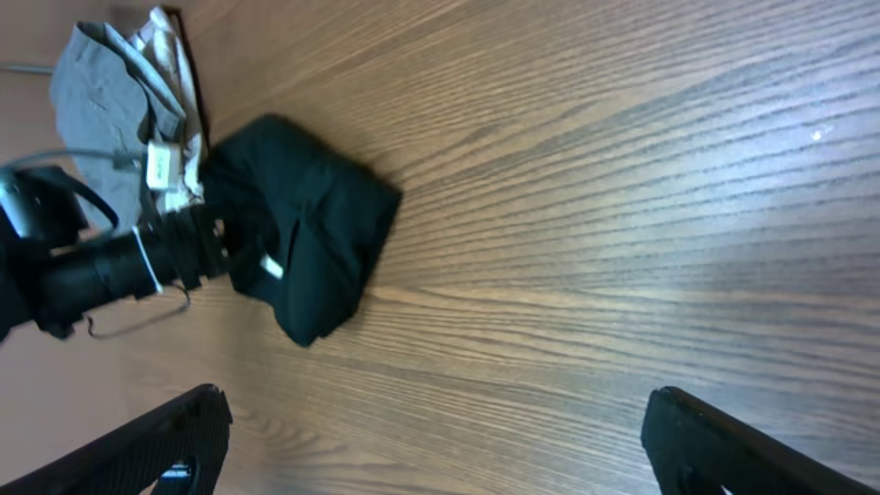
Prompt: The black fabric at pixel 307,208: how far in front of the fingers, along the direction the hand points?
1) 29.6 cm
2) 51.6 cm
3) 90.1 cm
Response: 1

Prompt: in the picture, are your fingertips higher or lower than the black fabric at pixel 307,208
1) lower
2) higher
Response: 1

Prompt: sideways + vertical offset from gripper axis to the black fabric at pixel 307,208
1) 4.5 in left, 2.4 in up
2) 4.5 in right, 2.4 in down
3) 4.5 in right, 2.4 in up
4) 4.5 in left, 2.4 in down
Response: 4

